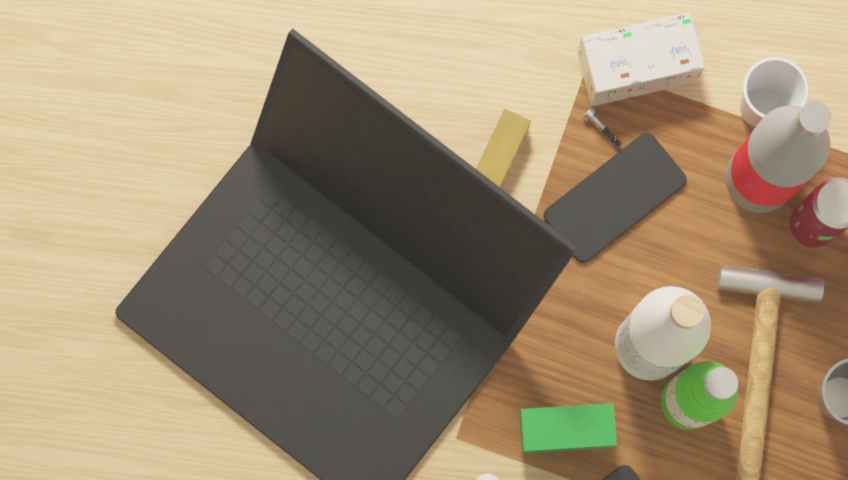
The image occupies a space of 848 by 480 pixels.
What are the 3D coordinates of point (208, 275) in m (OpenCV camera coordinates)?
(-0.231, 0.038, 2.061)

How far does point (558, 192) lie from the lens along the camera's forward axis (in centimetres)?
208.8

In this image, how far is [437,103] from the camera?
82.83 inches

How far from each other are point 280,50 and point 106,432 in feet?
1.498

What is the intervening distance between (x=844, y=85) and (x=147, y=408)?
2.743 feet

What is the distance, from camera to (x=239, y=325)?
205.2 cm

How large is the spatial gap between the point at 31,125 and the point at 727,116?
0.762m

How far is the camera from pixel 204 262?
206.3 cm

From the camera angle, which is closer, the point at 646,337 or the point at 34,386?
the point at 646,337

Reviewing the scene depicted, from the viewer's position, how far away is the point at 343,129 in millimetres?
1956

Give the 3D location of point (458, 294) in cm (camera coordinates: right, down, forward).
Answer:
(3.7, 5.8, 204.0)

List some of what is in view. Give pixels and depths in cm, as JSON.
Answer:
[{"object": "bolt", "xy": [601, 126], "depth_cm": 208.8}, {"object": "hammer", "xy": [762, 349], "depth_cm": 203.5}]

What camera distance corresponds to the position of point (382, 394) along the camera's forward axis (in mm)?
2040

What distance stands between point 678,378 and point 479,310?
231 millimetres

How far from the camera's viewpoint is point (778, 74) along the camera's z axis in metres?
2.058

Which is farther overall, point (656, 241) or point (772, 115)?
point (656, 241)

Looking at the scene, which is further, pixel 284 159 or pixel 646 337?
pixel 284 159

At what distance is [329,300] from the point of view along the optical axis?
205.7 cm
